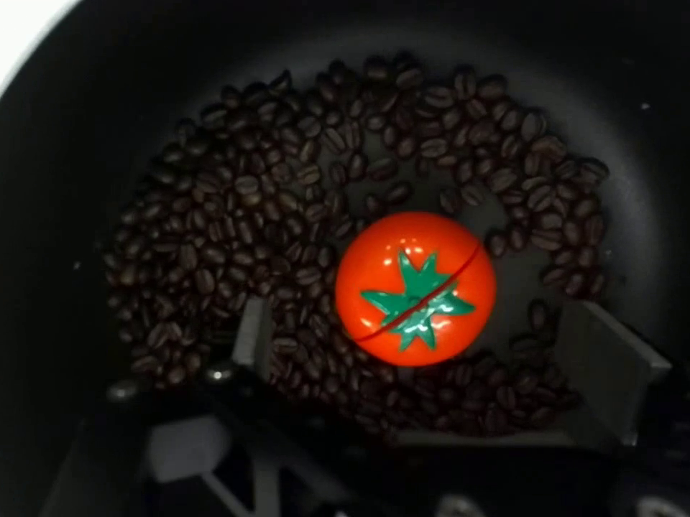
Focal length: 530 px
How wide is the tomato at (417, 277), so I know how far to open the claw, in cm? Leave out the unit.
6.0
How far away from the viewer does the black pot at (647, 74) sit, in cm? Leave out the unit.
17.4
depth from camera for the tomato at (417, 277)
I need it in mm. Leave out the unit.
191
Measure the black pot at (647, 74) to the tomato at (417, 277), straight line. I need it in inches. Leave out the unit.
4.0
